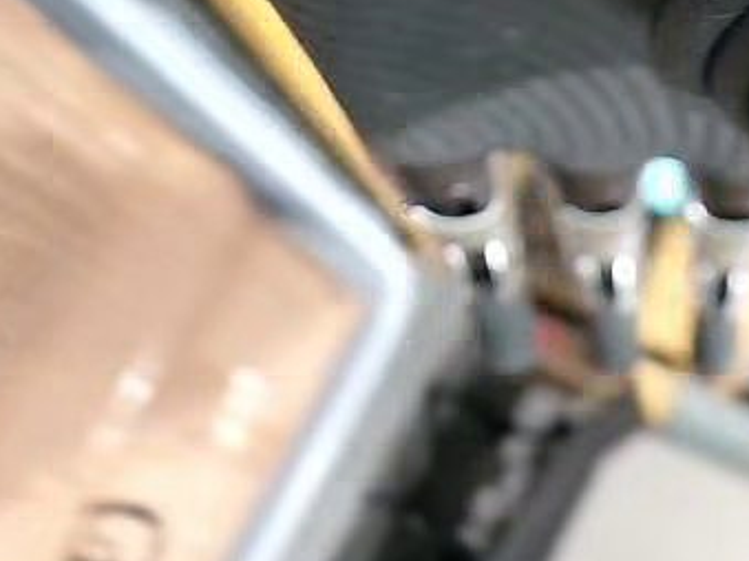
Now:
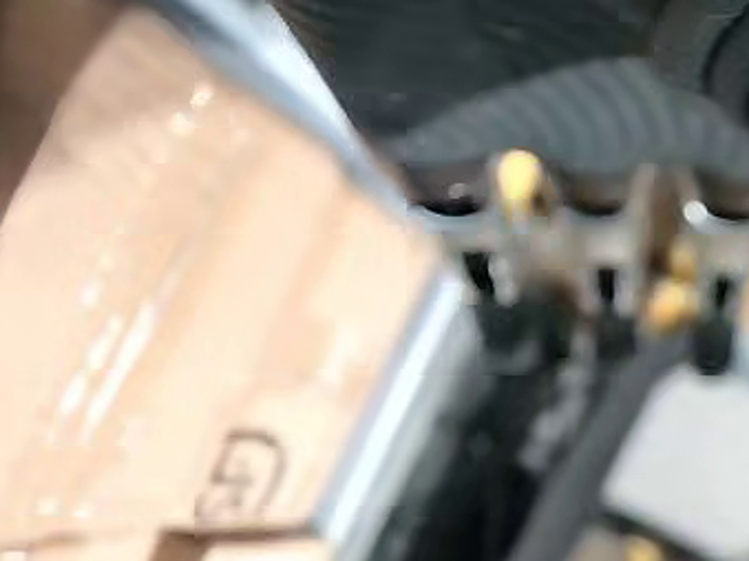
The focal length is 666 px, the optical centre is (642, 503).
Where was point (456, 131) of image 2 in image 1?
on the gripper
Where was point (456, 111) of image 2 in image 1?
on the gripper
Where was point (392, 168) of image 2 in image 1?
on the gripper
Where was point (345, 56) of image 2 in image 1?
on the gripper
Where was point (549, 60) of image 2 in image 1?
on the gripper
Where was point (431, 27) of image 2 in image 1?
on the gripper
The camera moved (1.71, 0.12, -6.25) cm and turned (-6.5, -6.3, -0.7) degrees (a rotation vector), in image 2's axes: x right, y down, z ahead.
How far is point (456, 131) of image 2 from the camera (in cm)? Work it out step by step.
Match in image 1: it moves with the camera, so can't triangulate
Estimated depth ≈ 9.8 cm
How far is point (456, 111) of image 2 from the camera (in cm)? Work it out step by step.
Match in image 1: it moves with the camera, so can't triangulate
Estimated depth ≈ 9.5 cm
